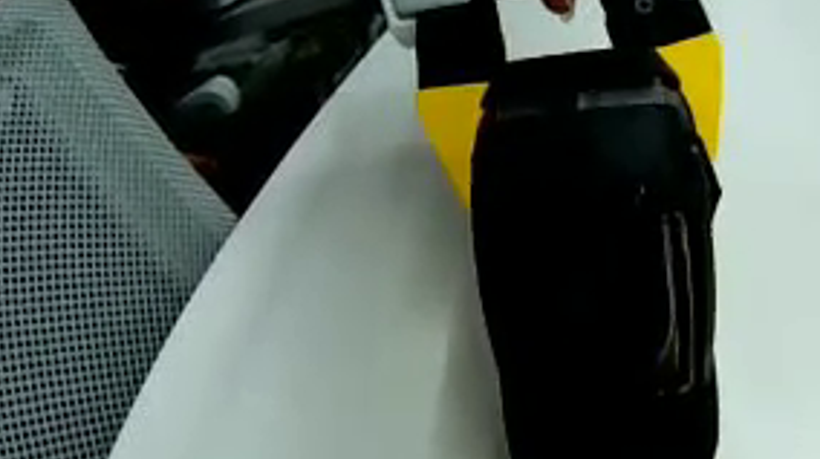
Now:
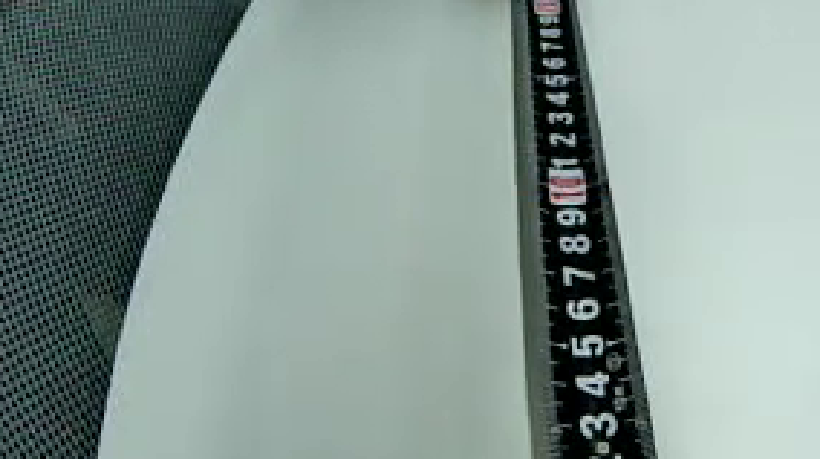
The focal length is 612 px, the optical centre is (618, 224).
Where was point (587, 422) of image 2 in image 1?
out of view
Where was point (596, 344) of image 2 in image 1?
out of view
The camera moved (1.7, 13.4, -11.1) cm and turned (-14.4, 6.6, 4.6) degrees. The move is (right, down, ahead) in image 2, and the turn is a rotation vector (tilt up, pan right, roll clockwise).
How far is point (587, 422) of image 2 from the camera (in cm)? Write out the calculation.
Same point in image 1: out of view, so can't triangulate
Depth ≈ 13.0 cm
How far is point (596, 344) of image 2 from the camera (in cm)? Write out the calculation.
Same point in image 1: out of view, so can't triangulate
Depth ≈ 14.2 cm
